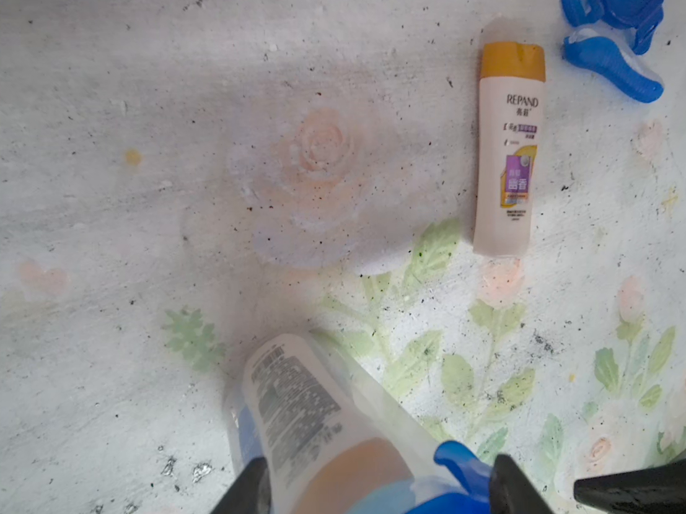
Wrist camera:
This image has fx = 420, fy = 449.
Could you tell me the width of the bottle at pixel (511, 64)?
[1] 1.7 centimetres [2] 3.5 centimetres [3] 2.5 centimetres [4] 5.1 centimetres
[2] 3.5 centimetres
